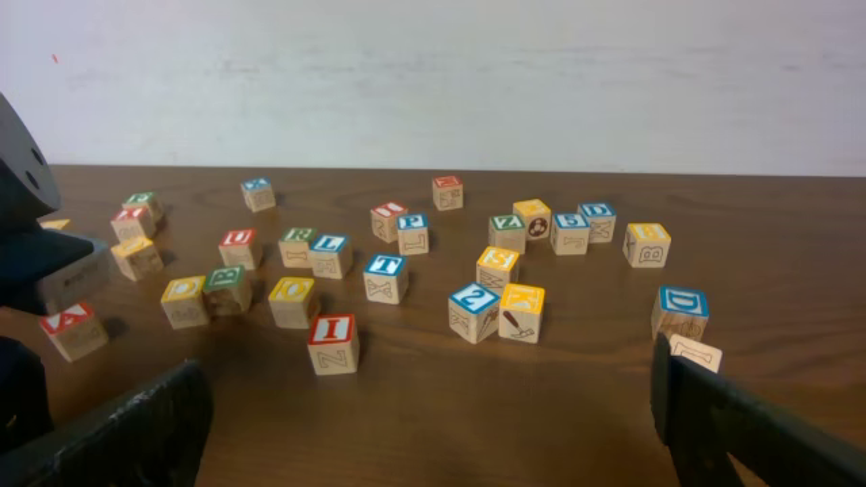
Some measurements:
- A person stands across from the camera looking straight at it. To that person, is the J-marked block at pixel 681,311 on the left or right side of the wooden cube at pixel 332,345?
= left
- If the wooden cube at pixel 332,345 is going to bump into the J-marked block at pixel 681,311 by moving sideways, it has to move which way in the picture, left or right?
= right
